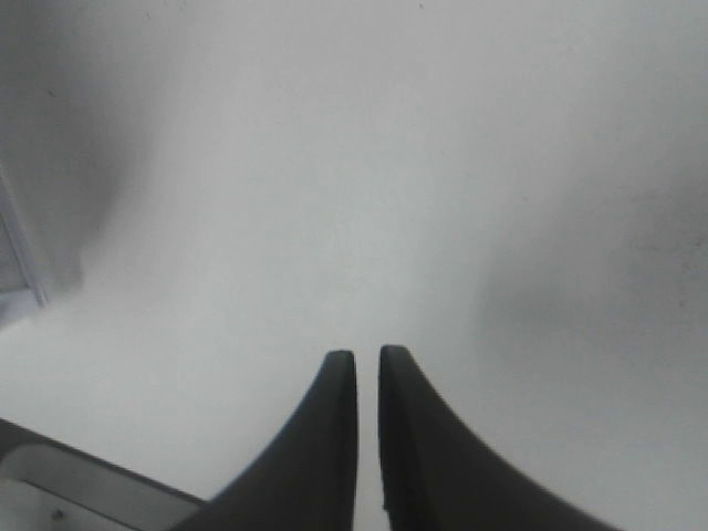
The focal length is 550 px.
the surface at [493, 157] vs the surface at [48, 106] farther: the surface at [48, 106]
the surface at [670, 311] vs the surface at [264, 482] farther: the surface at [670, 311]
the surface at [556, 355] distance from viewpoint: 20 centimetres
depth of the surface at [542, 254]: 19 centimetres
the surface at [662, 514] depth: 19 centimetres
